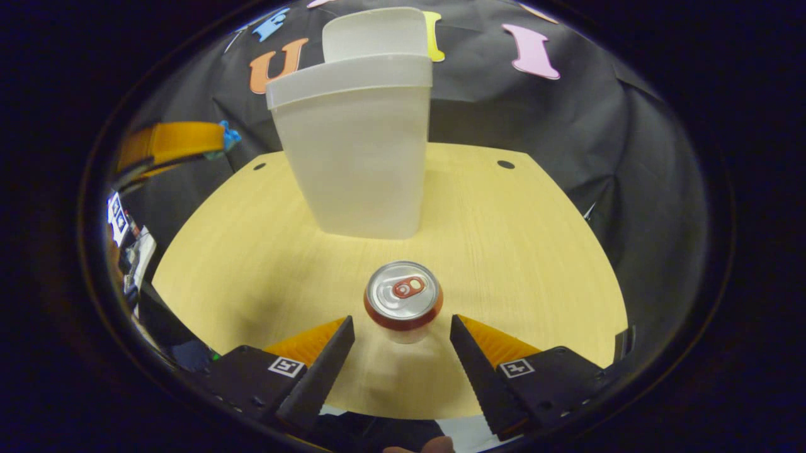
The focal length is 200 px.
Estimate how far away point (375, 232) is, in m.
0.309
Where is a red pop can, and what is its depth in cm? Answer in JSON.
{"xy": [403, 300], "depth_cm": 13.5}
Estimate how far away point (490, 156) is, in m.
0.545
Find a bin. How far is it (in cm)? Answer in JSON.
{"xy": [352, 144], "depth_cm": 19.4}
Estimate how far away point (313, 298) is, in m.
0.240
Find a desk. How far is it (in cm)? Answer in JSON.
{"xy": [516, 251], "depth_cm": 28.9}
